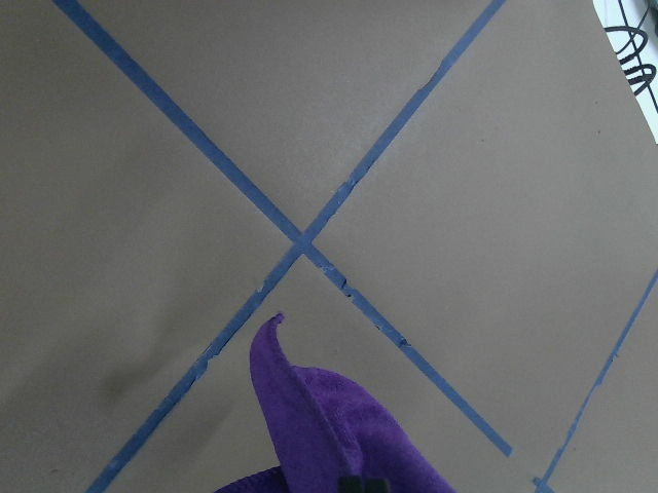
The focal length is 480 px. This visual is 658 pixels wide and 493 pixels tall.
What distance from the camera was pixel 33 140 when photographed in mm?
262

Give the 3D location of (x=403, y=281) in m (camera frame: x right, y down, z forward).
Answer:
(0.062, 0.027, 0.398)

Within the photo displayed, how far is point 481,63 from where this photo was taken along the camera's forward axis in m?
0.422

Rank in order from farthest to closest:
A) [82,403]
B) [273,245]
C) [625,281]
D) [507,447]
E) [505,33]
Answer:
[625,281]
[507,447]
[505,33]
[273,245]
[82,403]

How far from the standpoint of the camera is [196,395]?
318 mm

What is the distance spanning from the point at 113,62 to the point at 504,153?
13.16 inches

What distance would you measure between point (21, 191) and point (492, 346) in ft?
1.316

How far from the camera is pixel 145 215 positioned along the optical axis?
0.294m

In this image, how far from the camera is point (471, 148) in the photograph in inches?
16.71

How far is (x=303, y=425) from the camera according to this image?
0.640 ft

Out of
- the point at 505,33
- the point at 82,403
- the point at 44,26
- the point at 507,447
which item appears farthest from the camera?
the point at 507,447

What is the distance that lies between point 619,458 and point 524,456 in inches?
7.48

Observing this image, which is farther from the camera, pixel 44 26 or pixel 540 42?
pixel 540 42

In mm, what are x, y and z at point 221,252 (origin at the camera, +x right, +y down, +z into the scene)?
(-72, 2, 319)

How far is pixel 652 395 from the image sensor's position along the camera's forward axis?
620mm

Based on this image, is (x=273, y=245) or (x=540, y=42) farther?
(x=540, y=42)

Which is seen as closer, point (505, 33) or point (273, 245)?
point (273, 245)

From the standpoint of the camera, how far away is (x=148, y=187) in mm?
293

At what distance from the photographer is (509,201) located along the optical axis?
454mm

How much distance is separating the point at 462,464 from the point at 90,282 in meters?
0.365

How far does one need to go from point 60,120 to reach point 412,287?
0.919 feet

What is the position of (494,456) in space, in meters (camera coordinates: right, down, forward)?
(0.163, 0.205, 0.473)

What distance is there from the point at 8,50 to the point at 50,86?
25 millimetres
